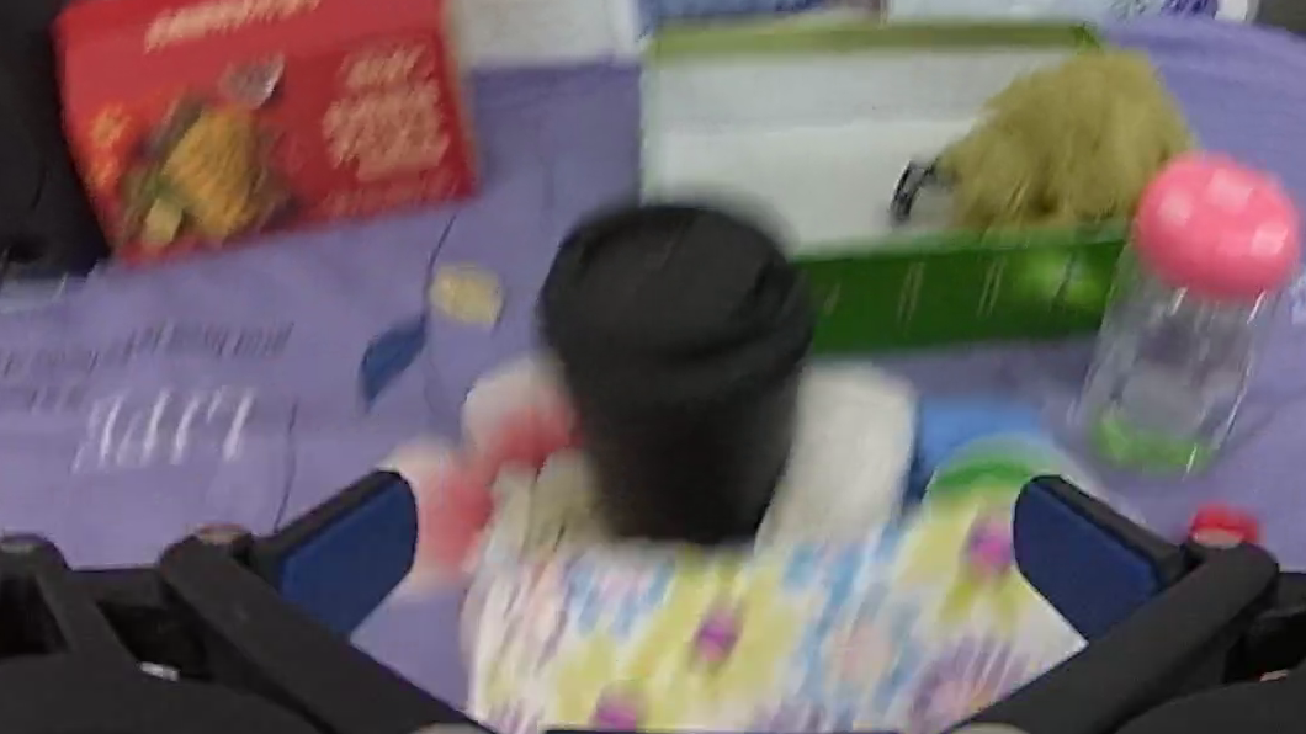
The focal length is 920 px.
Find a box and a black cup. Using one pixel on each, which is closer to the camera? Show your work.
Box: pixel (247, 97), depth ~ 43.6 cm
Black cup: pixel (678, 314), depth ~ 25.5 cm
Comparison: 25.5 < 43.6
Closer to the camera: black cup
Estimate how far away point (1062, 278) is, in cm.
38.5
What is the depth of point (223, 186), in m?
0.458
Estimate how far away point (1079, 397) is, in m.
0.379
